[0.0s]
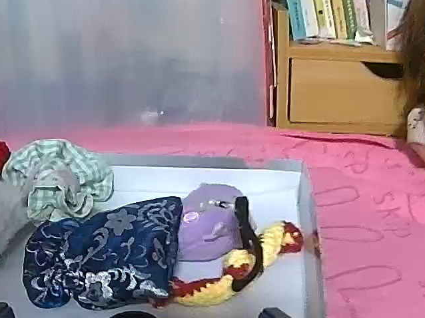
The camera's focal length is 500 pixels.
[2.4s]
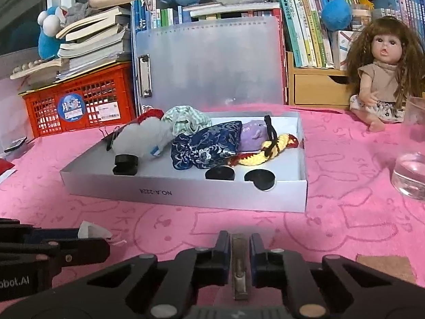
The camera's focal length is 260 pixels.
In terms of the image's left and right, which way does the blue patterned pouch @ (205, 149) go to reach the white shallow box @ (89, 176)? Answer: Left
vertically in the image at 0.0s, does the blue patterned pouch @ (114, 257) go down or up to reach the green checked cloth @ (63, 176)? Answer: Up
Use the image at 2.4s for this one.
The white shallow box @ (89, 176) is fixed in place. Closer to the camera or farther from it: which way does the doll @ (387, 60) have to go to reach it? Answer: Closer
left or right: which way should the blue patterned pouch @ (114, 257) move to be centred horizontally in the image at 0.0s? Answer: Right
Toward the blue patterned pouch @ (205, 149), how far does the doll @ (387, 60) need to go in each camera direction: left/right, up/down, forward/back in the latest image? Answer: 33.7 centimeters left, 20.1 centimeters down, 10.9 centimeters back
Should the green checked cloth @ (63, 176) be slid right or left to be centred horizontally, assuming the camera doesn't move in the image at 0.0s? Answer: Right
